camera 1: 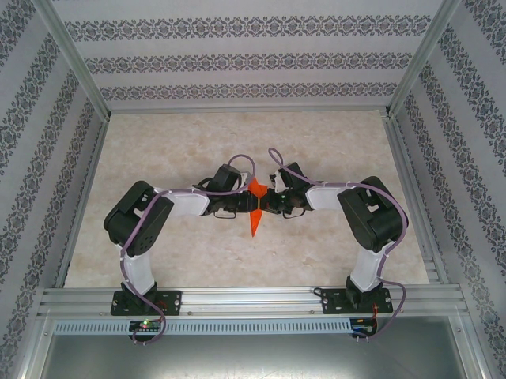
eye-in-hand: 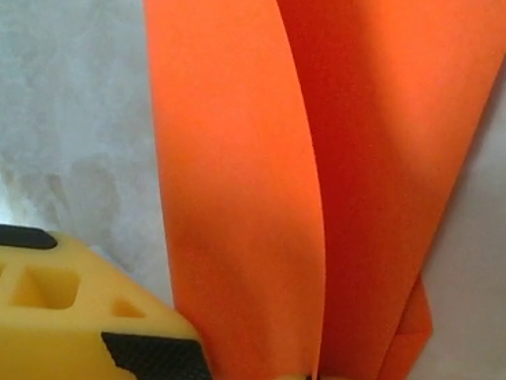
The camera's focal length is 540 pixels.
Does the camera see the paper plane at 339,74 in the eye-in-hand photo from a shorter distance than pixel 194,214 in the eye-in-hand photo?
yes

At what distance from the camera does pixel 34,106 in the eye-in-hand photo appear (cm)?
about 16.1 centimeters

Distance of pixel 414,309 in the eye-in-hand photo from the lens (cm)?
about 7.6 centimeters

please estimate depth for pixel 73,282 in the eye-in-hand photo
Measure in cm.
about 10.2 centimeters

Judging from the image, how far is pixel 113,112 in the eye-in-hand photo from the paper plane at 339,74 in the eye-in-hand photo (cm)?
about 7.1 centimeters

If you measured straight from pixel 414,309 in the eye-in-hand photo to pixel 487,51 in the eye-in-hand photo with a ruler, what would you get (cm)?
about 3.7 centimeters

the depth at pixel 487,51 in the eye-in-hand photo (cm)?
about 6.1 centimeters

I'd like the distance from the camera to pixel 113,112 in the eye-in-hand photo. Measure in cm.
about 13.0 centimeters

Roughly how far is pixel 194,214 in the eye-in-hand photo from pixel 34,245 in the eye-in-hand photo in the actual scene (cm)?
about 3.1 centimeters

